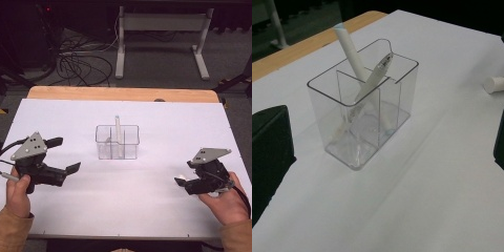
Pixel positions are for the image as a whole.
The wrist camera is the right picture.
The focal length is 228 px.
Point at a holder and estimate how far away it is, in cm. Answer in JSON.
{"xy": [364, 105], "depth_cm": 21.5}
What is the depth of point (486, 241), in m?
0.212
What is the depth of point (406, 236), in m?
0.216
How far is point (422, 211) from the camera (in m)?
0.233
